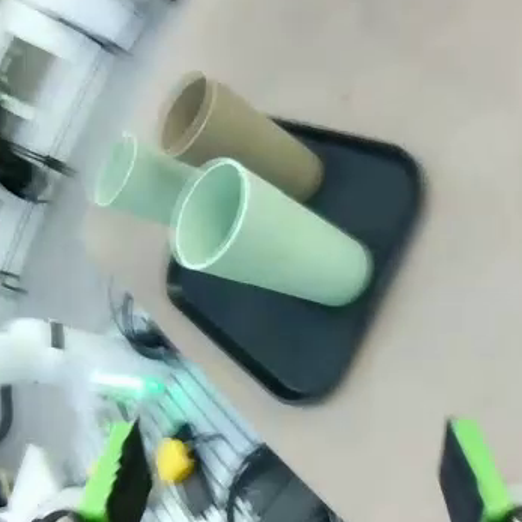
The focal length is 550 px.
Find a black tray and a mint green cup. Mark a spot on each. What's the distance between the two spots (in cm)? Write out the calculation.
Black tray: at (297, 345), depth ≈ 52.8 cm
Mint green cup: at (239, 232), depth ≈ 37.5 cm
Difference in the image plane ≈ 10.5 cm
Depth difference = 52.8 - 37.5 = 15.3 cm
Total distance = sqrt(difference in the image plane^2 + depth difference^2) = sqrt(10.5^2 + 15.3^2) = 18.6 cm
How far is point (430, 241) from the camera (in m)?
0.450
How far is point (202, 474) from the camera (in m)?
0.800
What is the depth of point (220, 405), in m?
0.825
